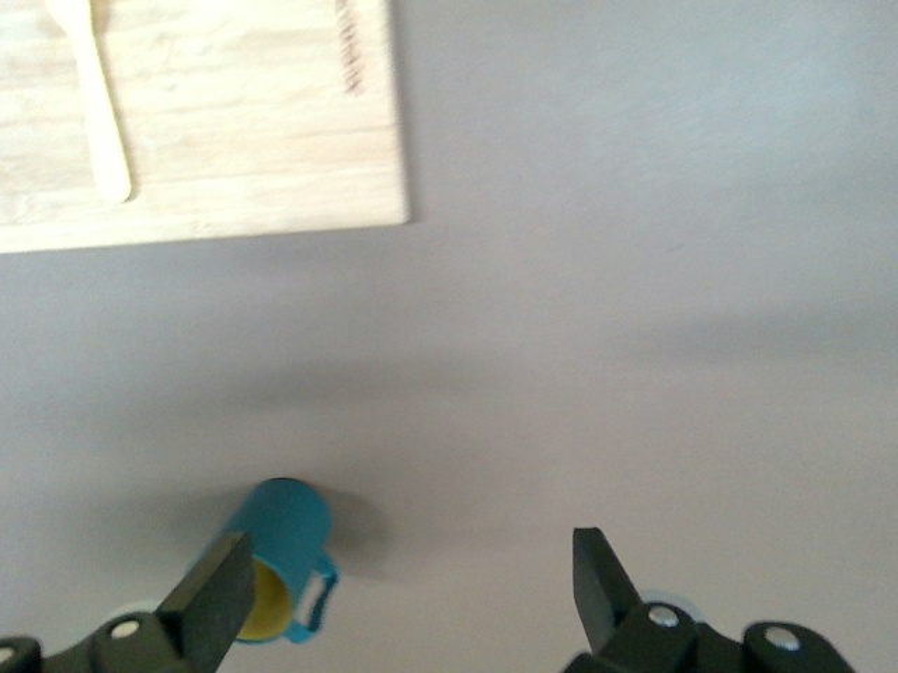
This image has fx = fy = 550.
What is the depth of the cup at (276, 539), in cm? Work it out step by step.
Physical size ≈ 12.0 cm
Endpoints: (269, 479), (290, 640)
Size in the image = sqrt((290 - 269)^2 + (640 - 479)^2) = 162 px
Depth = focal length * physical size / size in the image = 550 * 12.0 / 162 = 40.7 cm
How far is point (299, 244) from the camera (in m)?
0.39
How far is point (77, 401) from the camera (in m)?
0.43
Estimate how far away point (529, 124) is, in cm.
35.7
